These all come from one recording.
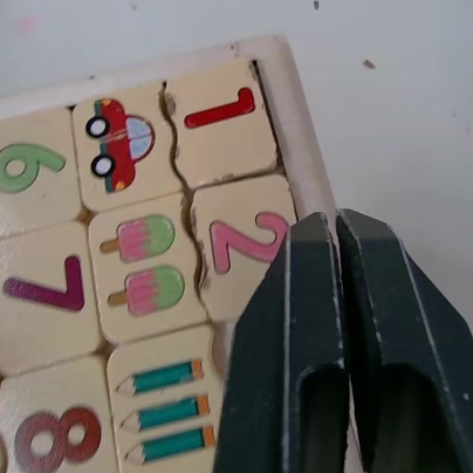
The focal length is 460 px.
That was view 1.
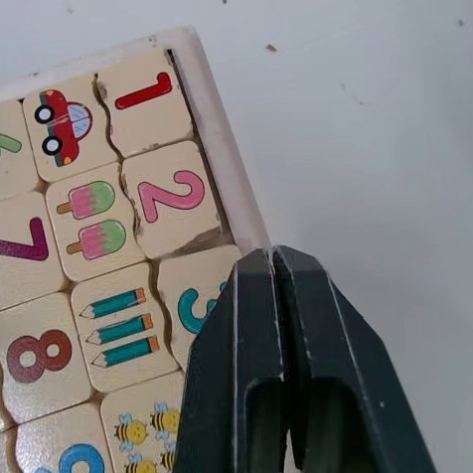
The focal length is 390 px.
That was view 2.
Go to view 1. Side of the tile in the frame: left.
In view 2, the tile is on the left.
